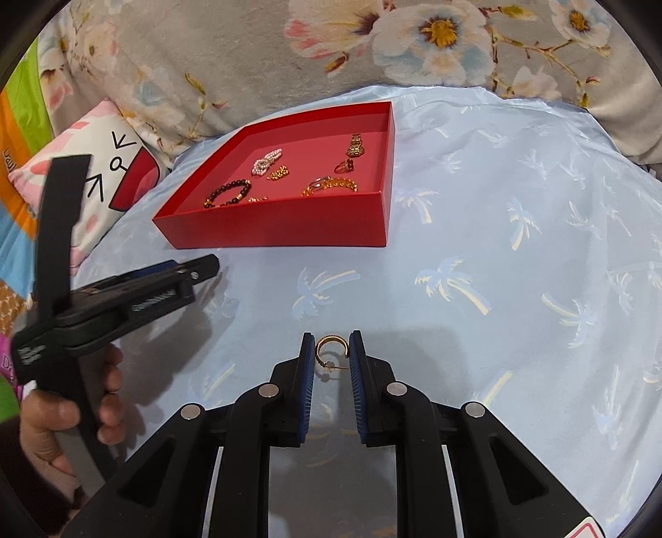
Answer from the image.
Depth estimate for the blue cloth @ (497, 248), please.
Somewhere near 164 millimetres.

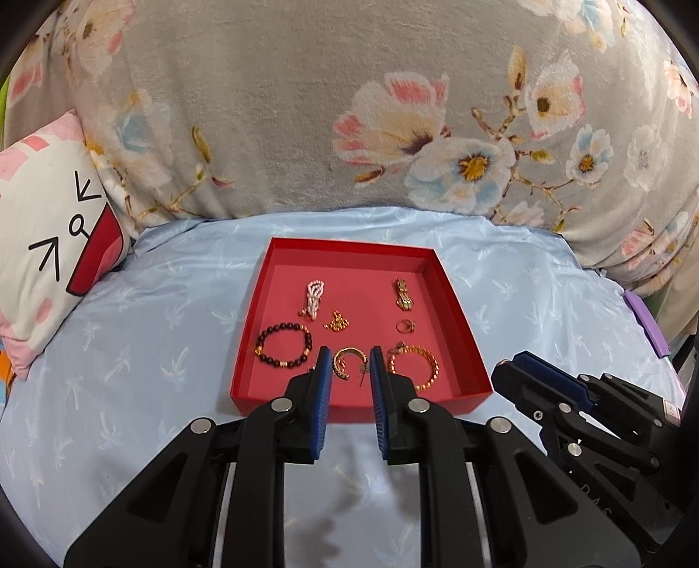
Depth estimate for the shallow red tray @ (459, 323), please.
Somewhere near 301 millimetres.

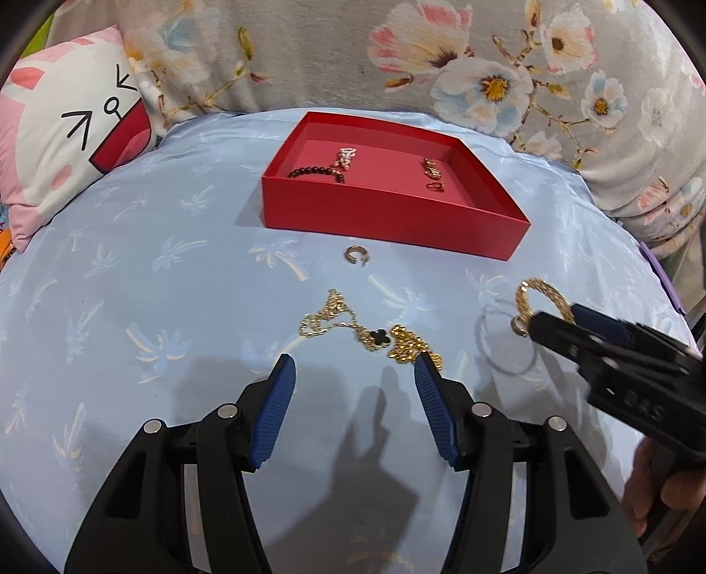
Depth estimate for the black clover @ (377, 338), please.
Somewhere near 164 millimetres.

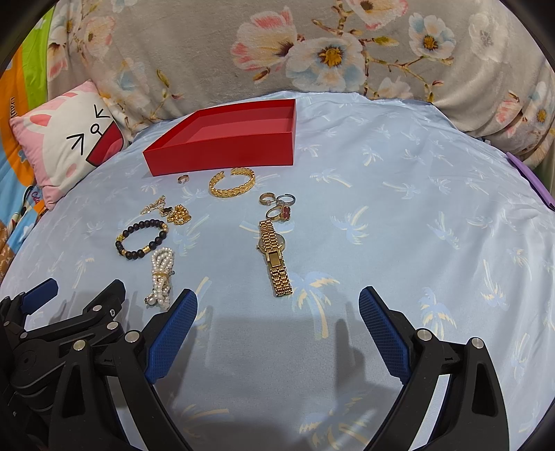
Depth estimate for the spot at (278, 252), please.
Somewhere near 172 millimetres.

